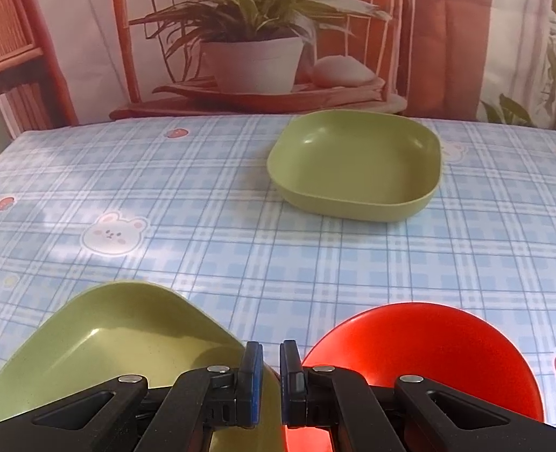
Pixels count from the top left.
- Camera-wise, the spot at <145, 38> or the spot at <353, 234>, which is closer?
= spot at <353, 234>
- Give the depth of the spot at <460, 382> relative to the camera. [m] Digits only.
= 0.178
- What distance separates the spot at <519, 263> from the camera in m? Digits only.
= 0.265
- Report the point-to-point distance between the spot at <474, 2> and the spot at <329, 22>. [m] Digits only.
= 0.198
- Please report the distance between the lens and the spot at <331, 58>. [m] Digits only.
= 0.514
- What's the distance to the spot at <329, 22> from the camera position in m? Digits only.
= 0.476
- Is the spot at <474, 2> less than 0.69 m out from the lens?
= yep
